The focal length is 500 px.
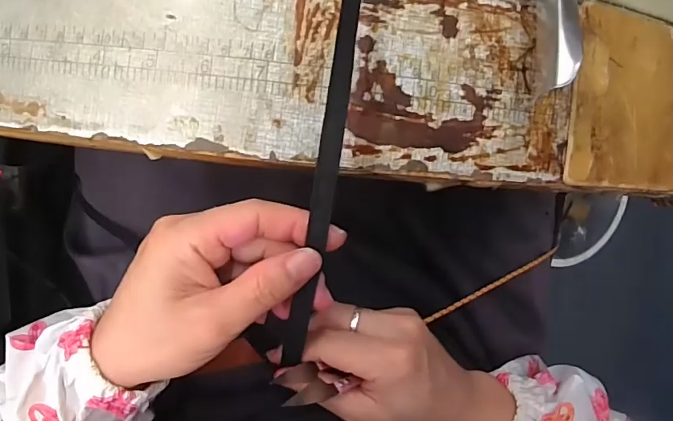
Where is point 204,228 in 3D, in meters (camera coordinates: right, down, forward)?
(-0.054, 0.008, 0.200)

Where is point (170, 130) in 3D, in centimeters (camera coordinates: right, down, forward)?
(-7.4, -3.4, 21.1)

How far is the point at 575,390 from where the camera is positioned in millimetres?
272

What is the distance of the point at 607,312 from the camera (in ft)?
5.038

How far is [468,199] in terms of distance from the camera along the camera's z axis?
17.15 inches

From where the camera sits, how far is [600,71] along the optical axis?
0.240 m

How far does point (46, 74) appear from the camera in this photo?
19.4 cm

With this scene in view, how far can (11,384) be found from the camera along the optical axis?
0.677 ft

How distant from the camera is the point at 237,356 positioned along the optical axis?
316 mm

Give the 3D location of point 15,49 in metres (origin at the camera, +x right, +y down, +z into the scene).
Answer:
(-0.151, -0.070, 0.188)

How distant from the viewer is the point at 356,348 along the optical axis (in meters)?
0.233

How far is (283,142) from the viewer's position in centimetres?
22.0
